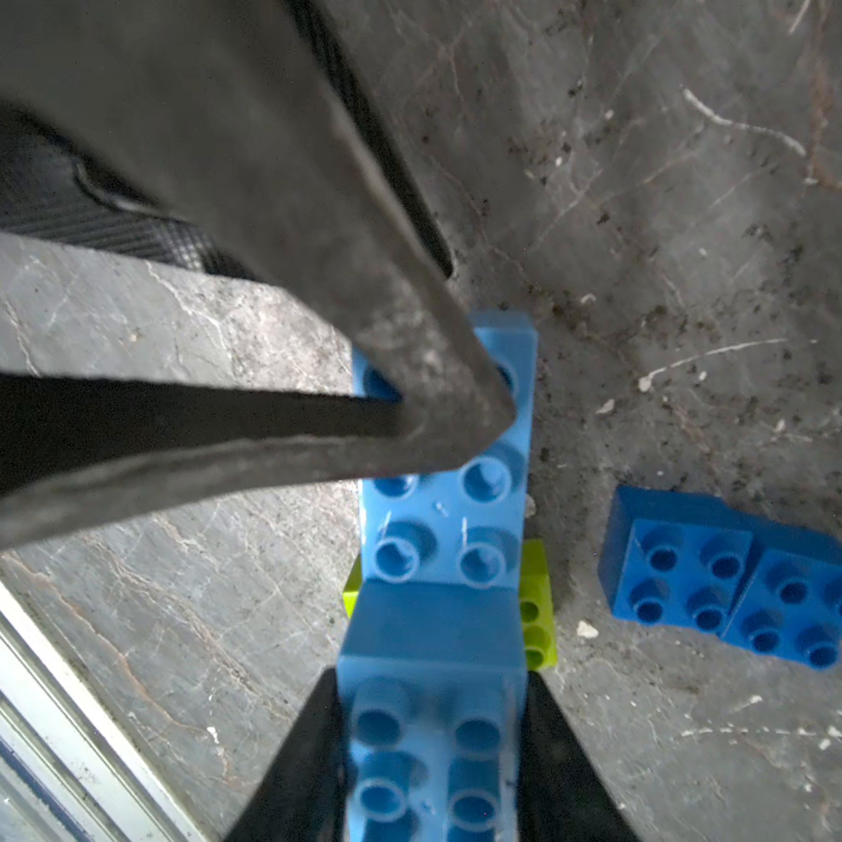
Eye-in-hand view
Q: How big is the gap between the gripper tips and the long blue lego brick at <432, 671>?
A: Estimated at 0.9 inches.
